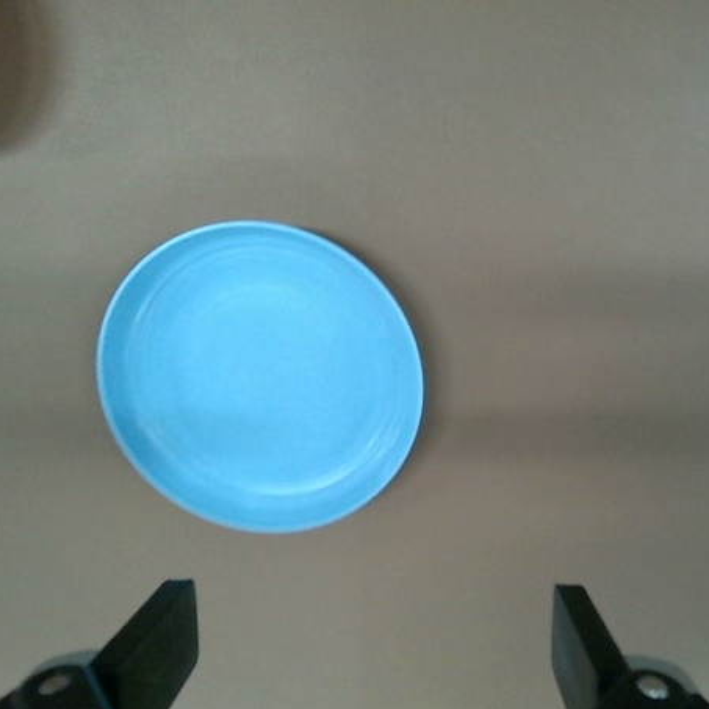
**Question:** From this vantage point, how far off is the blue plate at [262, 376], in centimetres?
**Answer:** About 38.3 cm.

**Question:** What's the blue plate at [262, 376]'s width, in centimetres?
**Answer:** It measures about 20.0 cm.

